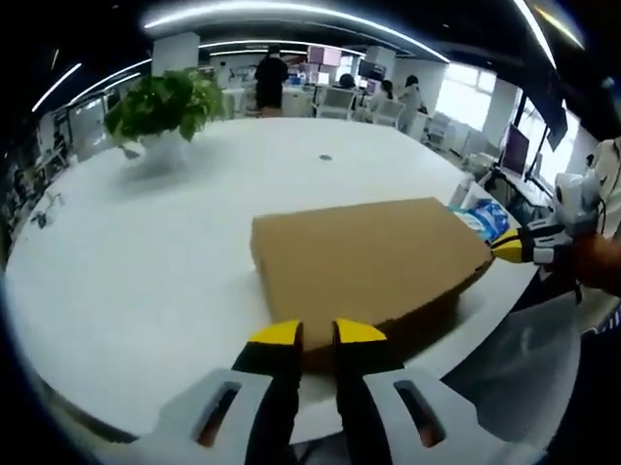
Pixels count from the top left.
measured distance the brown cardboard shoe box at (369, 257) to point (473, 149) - 195 inches
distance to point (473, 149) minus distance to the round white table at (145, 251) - 115 inches
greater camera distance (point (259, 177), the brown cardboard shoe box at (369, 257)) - point (259, 177)
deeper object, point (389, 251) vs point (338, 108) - point (338, 108)
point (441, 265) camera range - 7 inches
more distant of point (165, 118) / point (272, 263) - point (165, 118)
